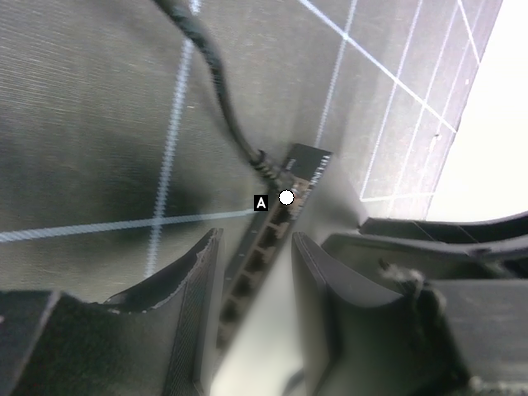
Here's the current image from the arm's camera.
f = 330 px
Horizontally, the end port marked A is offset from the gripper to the right.
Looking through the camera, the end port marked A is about seventeen centimetres away.
